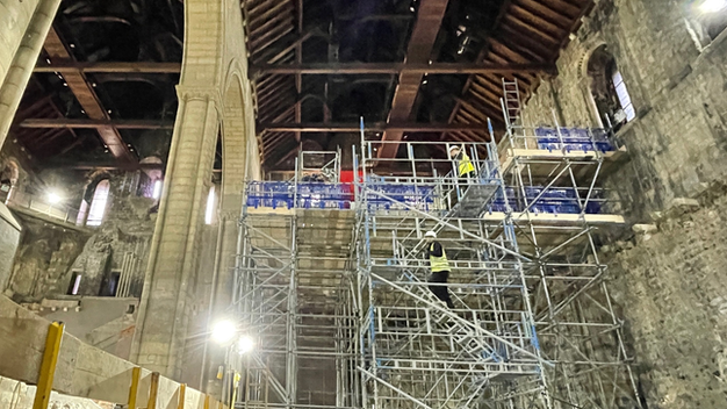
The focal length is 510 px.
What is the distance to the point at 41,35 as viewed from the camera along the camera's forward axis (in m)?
3.98

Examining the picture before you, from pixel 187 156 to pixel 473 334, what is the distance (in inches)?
236

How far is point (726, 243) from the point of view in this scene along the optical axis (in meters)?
8.70

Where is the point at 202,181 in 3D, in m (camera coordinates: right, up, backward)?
(-3.10, 0.44, -9.32)

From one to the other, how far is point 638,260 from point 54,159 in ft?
69.2

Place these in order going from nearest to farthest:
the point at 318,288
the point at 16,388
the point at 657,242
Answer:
1. the point at 16,388
2. the point at 657,242
3. the point at 318,288

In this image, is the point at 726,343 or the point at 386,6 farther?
the point at 386,6

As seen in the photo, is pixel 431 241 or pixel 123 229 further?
pixel 123 229

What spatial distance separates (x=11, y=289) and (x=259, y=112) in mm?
11666

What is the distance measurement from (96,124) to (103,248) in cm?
548

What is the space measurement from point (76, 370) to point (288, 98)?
659 inches

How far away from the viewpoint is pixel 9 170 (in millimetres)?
17813

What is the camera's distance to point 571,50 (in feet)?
43.8

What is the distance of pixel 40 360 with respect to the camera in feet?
5.97

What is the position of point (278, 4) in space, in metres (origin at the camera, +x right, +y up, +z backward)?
(-2.46, 5.65, -14.02)

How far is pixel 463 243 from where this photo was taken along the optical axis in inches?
467

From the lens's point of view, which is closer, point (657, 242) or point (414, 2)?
point (657, 242)

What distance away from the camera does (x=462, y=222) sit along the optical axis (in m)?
11.0

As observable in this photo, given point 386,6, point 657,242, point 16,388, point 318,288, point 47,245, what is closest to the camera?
point 16,388

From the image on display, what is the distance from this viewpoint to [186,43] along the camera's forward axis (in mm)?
10576

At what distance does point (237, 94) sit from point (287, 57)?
4038 mm

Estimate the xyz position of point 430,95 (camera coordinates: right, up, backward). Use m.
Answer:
(2.18, 3.77, -18.12)

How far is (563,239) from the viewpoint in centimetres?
1162
